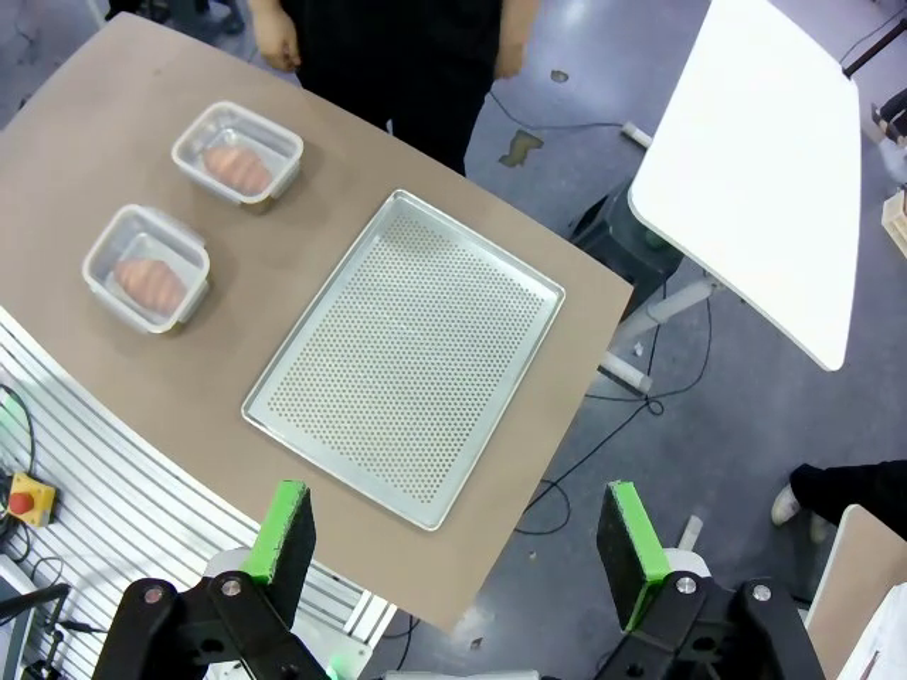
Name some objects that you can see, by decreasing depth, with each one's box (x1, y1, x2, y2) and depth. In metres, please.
- white table: [612, 0, 860, 370], 0.926 m
- clear plastic container: [171, 101, 303, 211], 0.713 m
- perforated metal tray: [242, 190, 564, 530], 0.700 m
- croissant: [204, 146, 272, 196], 0.678 m
- clear plastic container: [82, 204, 210, 334], 0.652 m
- croissant: [113, 259, 187, 316], 0.623 m

